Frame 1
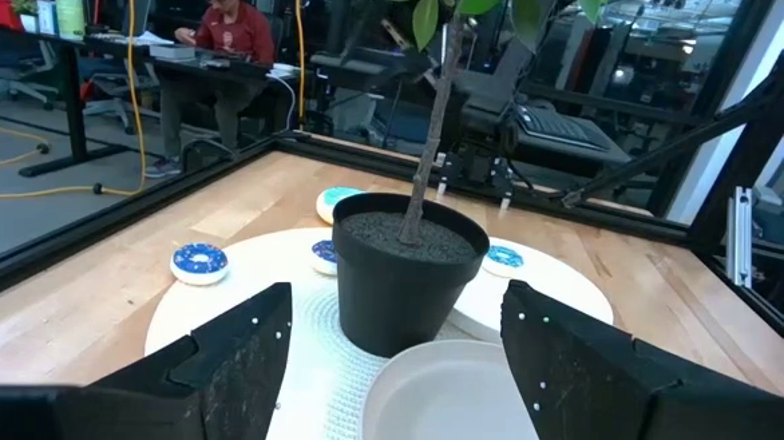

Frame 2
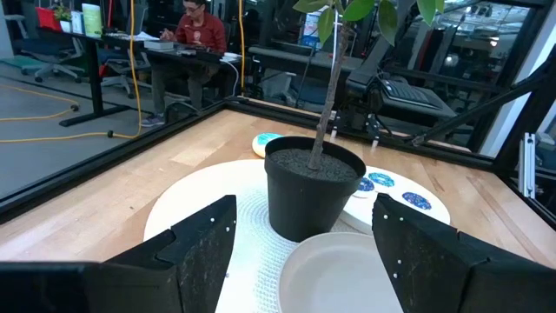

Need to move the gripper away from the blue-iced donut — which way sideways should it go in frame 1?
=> Right
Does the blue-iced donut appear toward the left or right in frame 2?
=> Right
